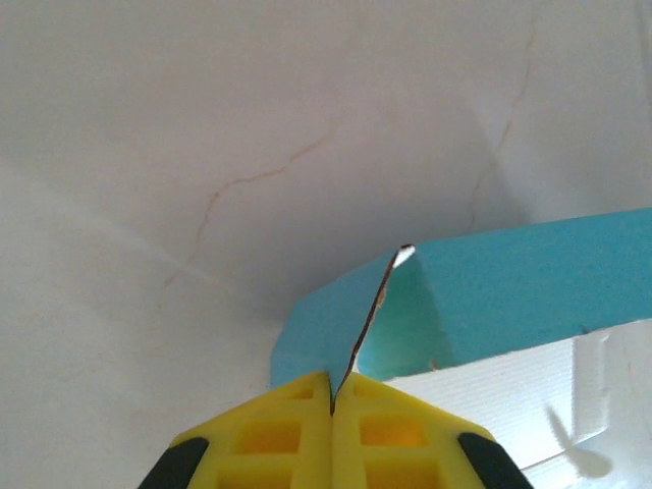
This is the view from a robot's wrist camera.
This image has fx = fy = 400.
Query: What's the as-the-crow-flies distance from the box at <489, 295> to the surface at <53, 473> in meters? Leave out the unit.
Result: 0.221
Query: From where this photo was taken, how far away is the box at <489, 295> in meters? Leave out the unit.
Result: 0.089
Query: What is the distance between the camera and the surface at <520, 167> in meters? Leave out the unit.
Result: 0.264
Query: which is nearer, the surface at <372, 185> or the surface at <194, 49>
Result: surface at <194, 49>
